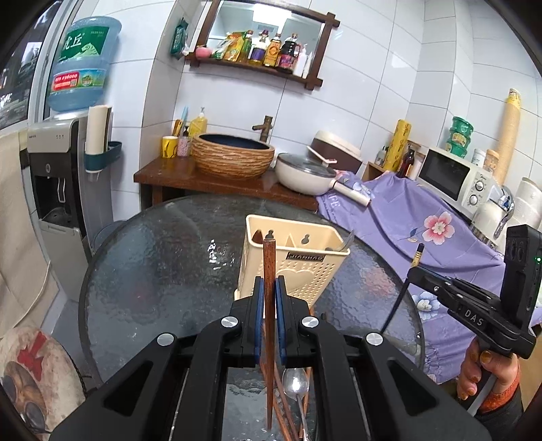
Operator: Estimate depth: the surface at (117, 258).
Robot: 13.4 in
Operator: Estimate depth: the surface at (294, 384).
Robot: 8.7 in
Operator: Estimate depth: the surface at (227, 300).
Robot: 13.6 in
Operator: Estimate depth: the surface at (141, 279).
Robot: 12.7 in
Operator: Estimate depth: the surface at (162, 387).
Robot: 1.6 in
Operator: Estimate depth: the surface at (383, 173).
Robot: 45.6 in
